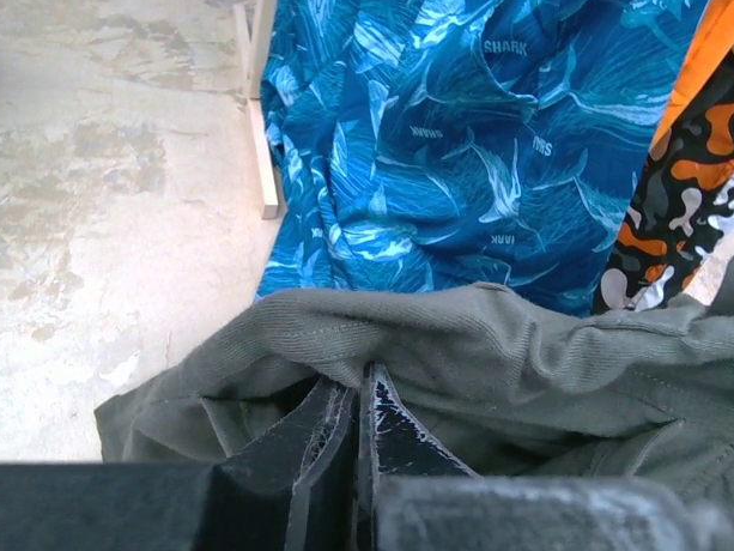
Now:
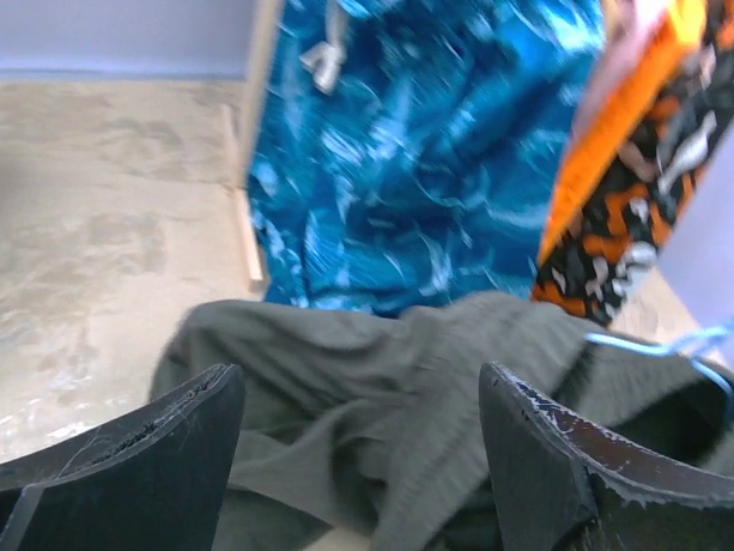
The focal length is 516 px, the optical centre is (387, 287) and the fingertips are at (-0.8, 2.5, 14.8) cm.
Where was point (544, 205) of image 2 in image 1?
[665, 90]
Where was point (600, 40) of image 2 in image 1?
out of view
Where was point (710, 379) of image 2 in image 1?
out of view
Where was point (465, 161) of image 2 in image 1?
[547, 32]
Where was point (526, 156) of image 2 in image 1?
[645, 16]
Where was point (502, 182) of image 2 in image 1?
[603, 61]
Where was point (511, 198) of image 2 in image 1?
[616, 83]
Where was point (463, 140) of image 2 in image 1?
out of view
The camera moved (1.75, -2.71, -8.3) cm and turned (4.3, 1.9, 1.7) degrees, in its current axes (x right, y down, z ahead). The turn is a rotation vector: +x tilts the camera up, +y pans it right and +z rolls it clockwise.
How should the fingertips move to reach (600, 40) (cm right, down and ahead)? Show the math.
Same point in image 1: out of view, so can't triangulate
Depth by eye ≈ 28.6 cm
Right of the camera ≈ 11.9 cm
Down from the camera ≈ -13.9 cm
Offset = (right, down, depth) - fingertips = (11.9, -13.9, 28.6) - (-0.8, 2.5, 14.8) = (12.7, -16.4, 13.8) cm
Between the fingers? no
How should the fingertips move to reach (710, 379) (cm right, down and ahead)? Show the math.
Same point in image 1: out of view, so can't triangulate
Depth by eye ≈ 24.2 cm
Right of the camera ≈ 15.3 cm
Down from the camera ≈ 4.3 cm
Offset = (right, down, depth) - fingertips = (15.3, 4.3, 24.2) - (-0.8, 2.5, 14.8) = (16.1, 1.8, 9.4) cm
Between the fingers? no
